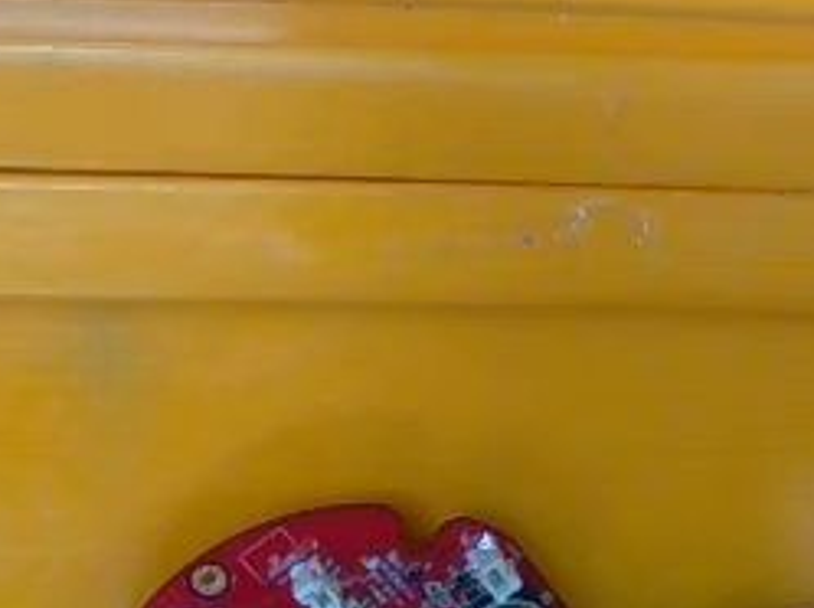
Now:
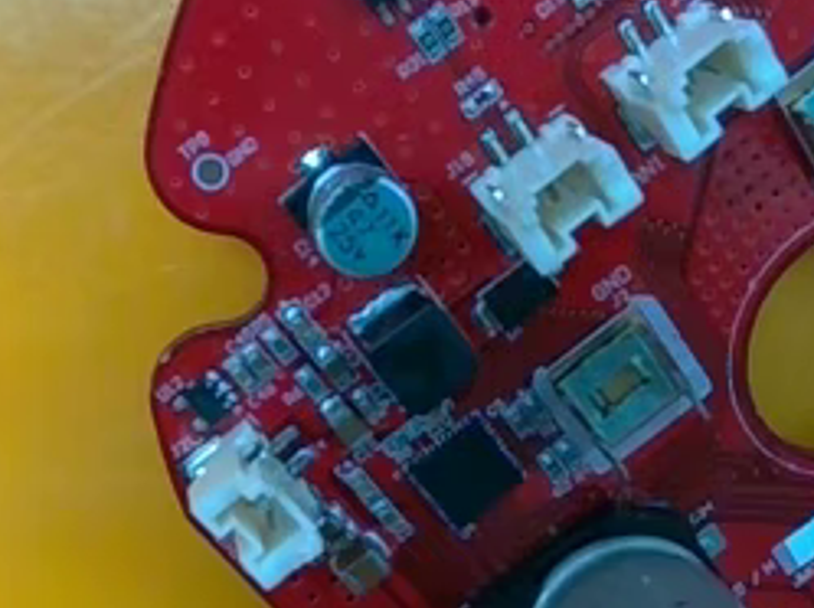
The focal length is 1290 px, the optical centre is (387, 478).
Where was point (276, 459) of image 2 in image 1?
out of view
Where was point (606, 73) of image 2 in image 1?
out of view
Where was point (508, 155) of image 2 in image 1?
out of view
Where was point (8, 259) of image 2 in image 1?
out of view
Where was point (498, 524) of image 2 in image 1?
out of view
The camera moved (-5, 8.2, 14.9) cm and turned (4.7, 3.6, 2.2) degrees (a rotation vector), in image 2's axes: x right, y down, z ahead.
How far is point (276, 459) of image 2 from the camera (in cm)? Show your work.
Match in image 1: out of view, so can't triangulate
Depth ≈ 8.6 cm
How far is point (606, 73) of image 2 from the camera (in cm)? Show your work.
Match in image 1: out of view, so can't triangulate
Depth ≈ 8.2 cm
